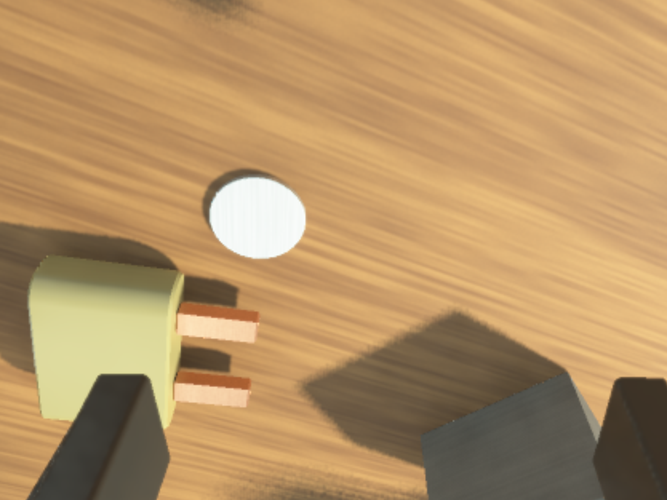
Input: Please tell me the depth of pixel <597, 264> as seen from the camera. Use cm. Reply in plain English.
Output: Measured from the camera, pixel <597, 264> is 15.2 centimetres away.
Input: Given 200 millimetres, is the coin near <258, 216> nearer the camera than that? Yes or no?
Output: yes
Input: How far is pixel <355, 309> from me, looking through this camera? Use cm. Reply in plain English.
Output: In camera coordinates, pixel <355, 309> has a depth of 16.1 centimetres.
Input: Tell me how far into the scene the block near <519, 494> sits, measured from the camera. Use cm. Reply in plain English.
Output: The camera sees the block near <519, 494> at a depth of 15.4 centimetres.
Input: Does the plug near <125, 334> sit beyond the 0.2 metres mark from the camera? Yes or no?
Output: no
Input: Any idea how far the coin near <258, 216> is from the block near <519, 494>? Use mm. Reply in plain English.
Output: The segment joining the coin near <258, 216> and the block near <519, 494> has a length of 91 millimetres.
